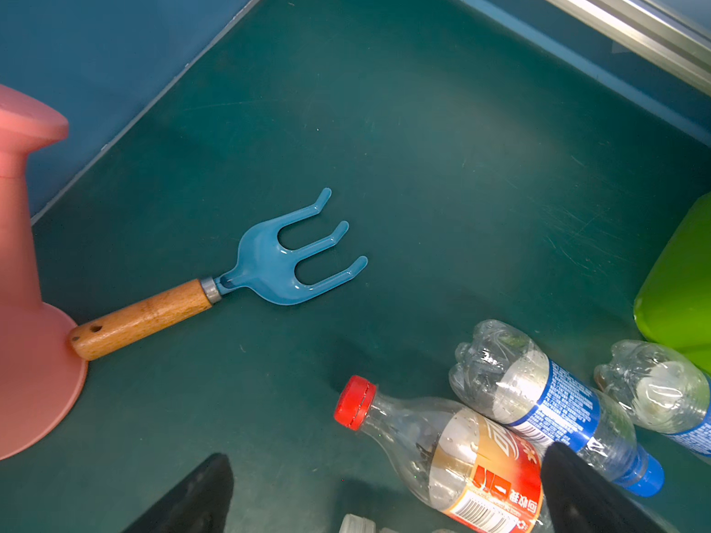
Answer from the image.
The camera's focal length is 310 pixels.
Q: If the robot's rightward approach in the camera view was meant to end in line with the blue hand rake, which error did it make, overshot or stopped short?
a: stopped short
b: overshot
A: b
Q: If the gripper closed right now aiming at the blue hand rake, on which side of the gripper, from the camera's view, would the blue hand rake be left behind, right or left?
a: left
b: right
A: a
